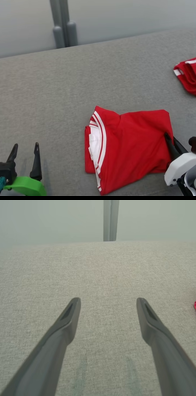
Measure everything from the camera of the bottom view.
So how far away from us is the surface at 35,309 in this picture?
Estimated at 197 mm.

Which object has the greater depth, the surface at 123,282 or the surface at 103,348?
The surface at 123,282 is farther.

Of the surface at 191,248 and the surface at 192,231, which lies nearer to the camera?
The surface at 191,248, it seems.

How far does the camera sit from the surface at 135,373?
Approximately 140 mm.

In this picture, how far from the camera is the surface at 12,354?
154 mm or so.

